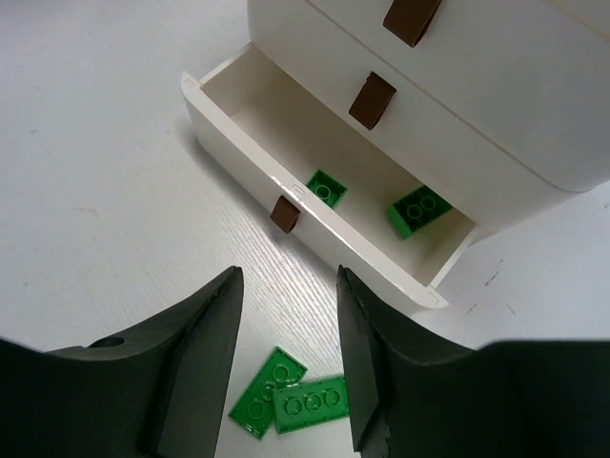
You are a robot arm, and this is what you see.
In the camera view, which side of the dark green lego at pixel (416,210), left or right, faces away from the gripper?
(A) right
(B) left
A

Suppose someone rolled the small bright-green studded plastic brick at pixel (253,410) directly at the dark green lego at pixel (416,210). Would it head toward the right or left of the photo?
(A) left
(B) right
B

